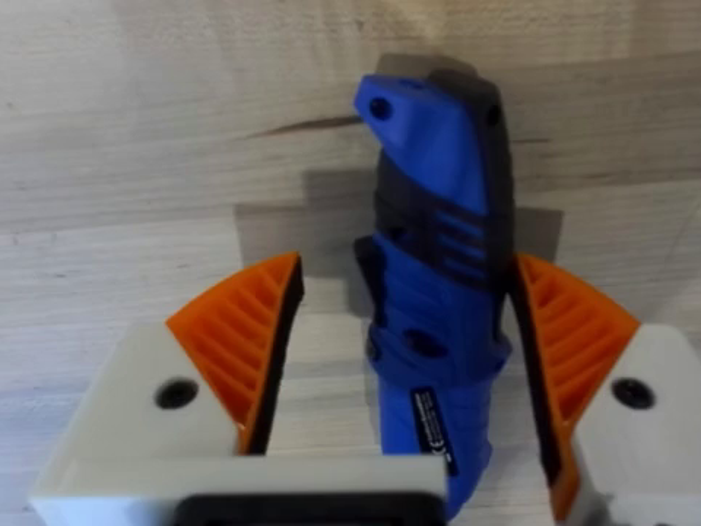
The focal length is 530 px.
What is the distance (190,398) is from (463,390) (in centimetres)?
10.5

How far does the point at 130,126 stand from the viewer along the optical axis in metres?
0.176

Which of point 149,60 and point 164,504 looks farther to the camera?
point 149,60

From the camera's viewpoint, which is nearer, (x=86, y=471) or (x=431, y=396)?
(x=86, y=471)

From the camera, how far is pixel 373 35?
152mm

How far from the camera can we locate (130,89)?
0.169 metres

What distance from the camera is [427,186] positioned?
0.467 feet

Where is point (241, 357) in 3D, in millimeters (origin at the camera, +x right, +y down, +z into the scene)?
(-28, 24, 140)

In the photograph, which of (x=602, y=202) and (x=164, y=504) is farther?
(x=602, y=202)

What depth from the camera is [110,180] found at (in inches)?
7.45

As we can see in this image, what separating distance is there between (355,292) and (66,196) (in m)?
0.109

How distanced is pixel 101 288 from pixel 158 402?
0.376 ft

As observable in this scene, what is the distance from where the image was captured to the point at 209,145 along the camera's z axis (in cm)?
17.7

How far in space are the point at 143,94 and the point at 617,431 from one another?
16.0cm

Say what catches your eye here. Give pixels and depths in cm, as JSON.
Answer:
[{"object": "blue cylindrical power screwdriver", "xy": [437, 278], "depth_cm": 15.4}]

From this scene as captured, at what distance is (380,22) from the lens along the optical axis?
0.491 feet

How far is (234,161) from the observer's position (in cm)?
18.0

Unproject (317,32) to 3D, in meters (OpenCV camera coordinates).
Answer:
(-0.009, -0.066, 0.153)
